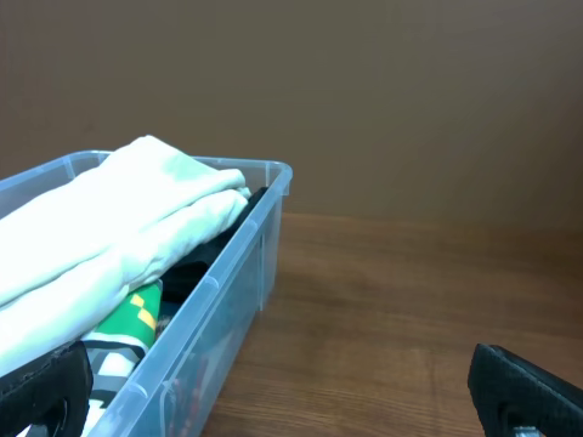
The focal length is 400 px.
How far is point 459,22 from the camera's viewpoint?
48.5 centimetres

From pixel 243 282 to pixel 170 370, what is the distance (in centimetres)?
15.2

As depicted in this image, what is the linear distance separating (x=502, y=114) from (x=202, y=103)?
422 mm

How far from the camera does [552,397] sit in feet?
0.225

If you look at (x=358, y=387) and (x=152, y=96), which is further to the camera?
(x=152, y=96)

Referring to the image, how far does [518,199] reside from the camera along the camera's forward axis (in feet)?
1.886

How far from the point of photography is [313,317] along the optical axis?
1.332ft

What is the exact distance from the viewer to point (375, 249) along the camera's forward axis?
0.534 metres

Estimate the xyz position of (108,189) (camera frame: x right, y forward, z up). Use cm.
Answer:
(-17.9, 38.4, 2.8)

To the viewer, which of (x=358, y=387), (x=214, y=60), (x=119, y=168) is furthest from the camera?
(x=214, y=60)

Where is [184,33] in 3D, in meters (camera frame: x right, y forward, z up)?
(-0.150, 0.546, 0.259)

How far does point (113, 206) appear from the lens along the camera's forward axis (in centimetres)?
34.2

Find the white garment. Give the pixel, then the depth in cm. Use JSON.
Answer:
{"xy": [88, 243], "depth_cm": 27.7}

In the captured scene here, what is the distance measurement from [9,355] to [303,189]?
18.29 inches

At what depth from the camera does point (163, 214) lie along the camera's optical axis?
1.067 feet

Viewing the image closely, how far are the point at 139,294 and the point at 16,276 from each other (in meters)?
0.078

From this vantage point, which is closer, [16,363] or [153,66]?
[16,363]

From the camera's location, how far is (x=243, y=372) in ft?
1.117
